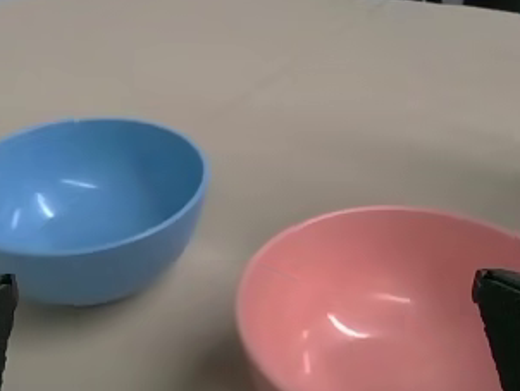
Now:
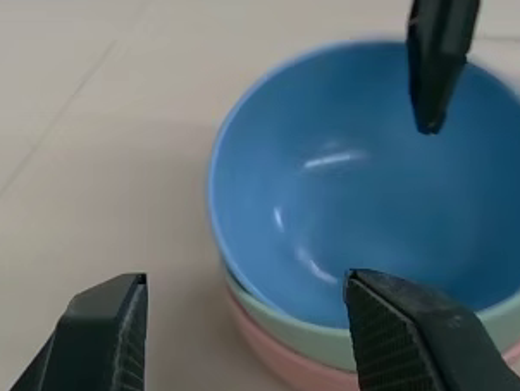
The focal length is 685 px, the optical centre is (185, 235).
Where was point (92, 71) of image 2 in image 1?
[241, 97]
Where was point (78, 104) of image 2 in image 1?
[214, 122]
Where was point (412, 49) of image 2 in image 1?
moved
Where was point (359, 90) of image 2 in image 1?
moved
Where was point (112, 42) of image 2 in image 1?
[272, 75]
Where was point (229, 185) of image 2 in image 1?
moved
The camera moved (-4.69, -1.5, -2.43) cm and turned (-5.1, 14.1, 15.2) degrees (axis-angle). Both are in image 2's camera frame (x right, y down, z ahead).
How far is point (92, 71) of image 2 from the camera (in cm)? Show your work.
Match in image 1: (241, 97)
Lens distortion: small
Corrected for the turn = (241, 97) rotated by (5.1, -14.1, -15.2) degrees = (24, 42)
Parallax in x = 24 - 92 = -68 px
Pixels from centre = 24 - 185 = -161 px
Depth = (focal length · move right - pixels from centre · move ahead) / parallax = (685 · (-4.69) - (-161) · (-2.43)) / (-68) = (-3212.65 - 391.23) / (-68) = -3603.88 / (-68) = 53.0 cm
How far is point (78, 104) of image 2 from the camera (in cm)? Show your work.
Match in image 1: (214, 122)
Lens distortion: small
Corrected for the turn = (214, 122) rotated by (5.1, -14.1, -15.2) degrees = (3, 74)
Parallax in x = 3 - 78 = -75 px
Pixels from centre = 3 - 185 = -182 px
Depth = (focal length · move right - pixels from centre · move ahead) / parallax = (685 · (-4.69) - (-182) · (-2.43)) / (-75) = (-3212.65 - 442.26) / (-75) = -3654.91 / (-75) = 48.7 cm
